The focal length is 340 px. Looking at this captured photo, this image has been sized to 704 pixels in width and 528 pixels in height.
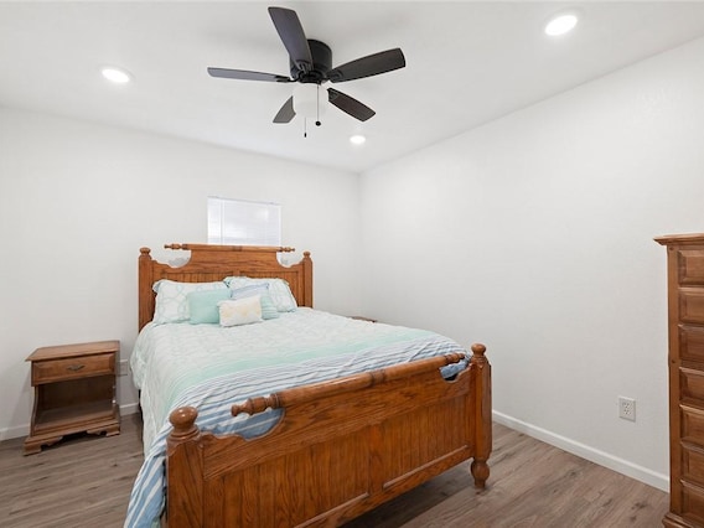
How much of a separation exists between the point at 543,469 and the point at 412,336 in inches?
49.2

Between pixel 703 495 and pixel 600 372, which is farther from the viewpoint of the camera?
pixel 600 372

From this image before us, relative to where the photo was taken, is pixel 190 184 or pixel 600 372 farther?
pixel 190 184

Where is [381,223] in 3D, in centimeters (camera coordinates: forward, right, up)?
(419, 36, 50)

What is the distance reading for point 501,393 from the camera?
9.36 ft

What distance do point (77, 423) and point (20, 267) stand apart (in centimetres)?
130

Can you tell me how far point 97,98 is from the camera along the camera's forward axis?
2542 mm

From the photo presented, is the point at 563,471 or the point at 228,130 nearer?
the point at 563,471

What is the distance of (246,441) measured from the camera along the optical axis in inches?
49.9

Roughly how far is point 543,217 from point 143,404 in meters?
3.02

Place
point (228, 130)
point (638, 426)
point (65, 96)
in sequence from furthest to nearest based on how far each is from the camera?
point (228, 130) > point (65, 96) > point (638, 426)

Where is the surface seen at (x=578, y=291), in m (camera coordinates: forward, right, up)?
(2.34, 1.58, -0.19)

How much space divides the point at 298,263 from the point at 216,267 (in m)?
0.93

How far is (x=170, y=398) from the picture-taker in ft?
4.65

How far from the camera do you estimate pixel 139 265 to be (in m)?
3.05

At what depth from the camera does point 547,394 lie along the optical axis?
2522mm

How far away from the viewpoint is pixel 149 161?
3.21m

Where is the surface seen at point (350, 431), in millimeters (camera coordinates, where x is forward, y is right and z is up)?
(1524, -7, -754)

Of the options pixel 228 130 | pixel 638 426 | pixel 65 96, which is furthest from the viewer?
pixel 228 130

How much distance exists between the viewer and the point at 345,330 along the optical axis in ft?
7.70

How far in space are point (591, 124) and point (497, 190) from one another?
77cm

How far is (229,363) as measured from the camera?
61.4 inches

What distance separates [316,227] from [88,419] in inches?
109
